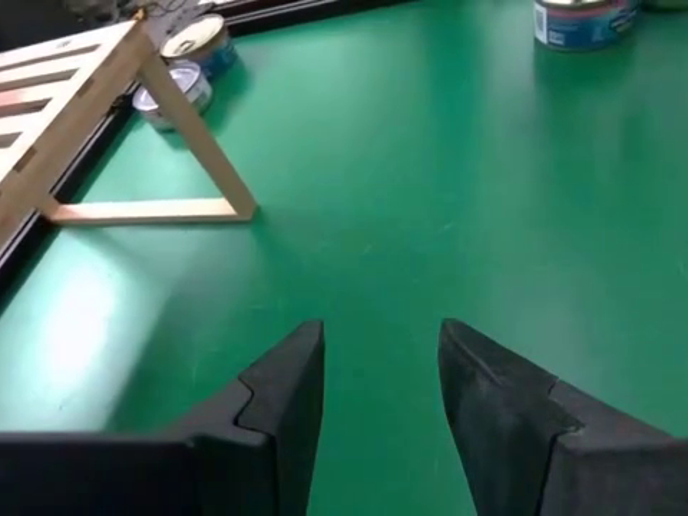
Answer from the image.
- farther from camera: the point at (674, 174) or the point at (26, 205)?
- the point at (674, 174)
- farther from camera: the point at (251, 238) or the point at (480, 442)?
- the point at (251, 238)
- farther from camera: the point at (341, 452) or the point at (387, 274)?
- the point at (387, 274)
- how far away is the point at (151, 419) from the camera in this shot
- 31.1 cm
- Length of the straight line joining the point at (674, 174) and the point at (151, 419)?
- 37.8 cm
